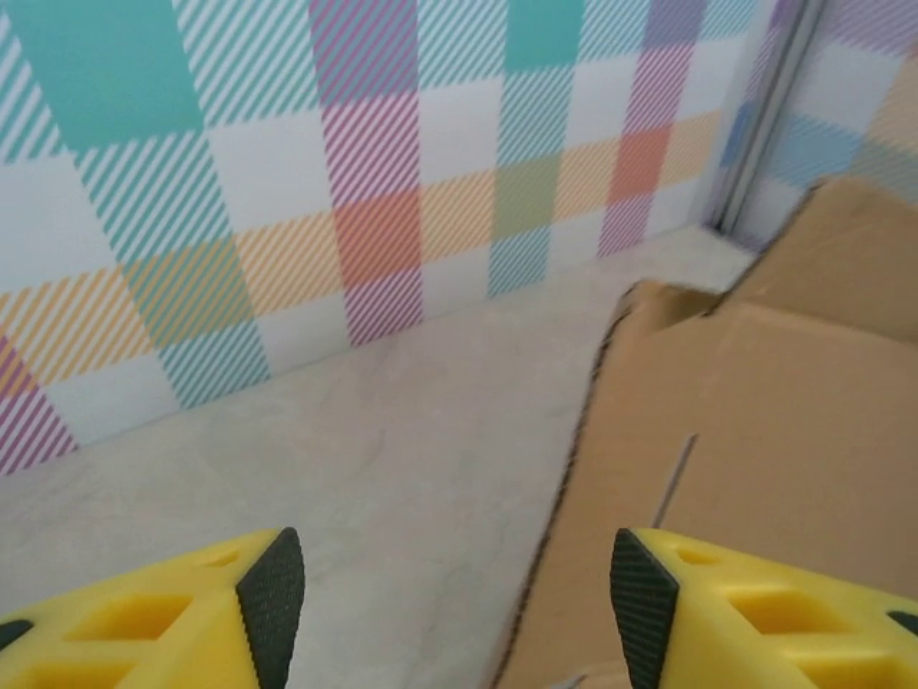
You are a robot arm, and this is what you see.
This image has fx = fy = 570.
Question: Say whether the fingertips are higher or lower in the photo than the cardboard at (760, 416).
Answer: Lower

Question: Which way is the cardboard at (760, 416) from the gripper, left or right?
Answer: Right

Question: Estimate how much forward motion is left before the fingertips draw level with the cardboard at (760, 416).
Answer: About 10.4 cm

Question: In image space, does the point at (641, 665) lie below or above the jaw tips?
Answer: Below

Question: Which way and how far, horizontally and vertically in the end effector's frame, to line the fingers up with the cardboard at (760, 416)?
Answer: Right by 11.3 cm / down by 4.1 cm

